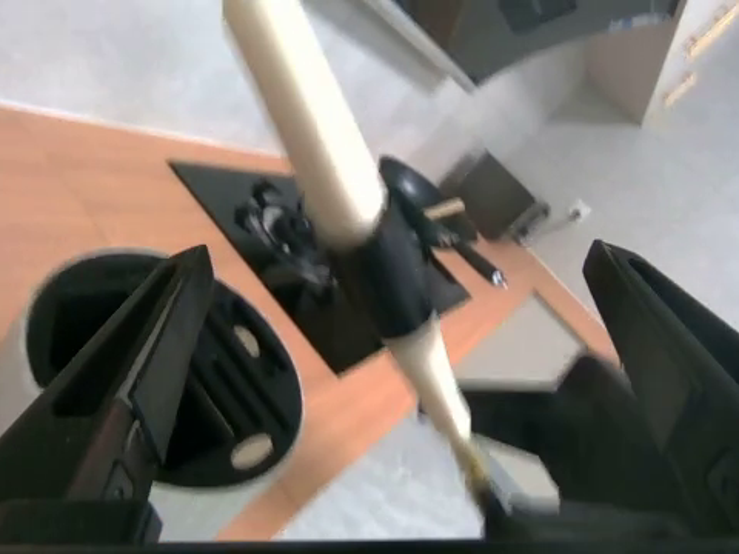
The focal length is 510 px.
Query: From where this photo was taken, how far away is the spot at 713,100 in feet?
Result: 5.2 feet
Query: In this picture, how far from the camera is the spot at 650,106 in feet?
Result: 5.0 feet
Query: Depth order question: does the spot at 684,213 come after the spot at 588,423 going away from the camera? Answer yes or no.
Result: yes
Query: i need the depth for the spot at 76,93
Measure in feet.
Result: 2.2 feet
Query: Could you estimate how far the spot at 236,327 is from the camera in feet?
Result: 0.9 feet
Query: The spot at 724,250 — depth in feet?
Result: 5.2 feet
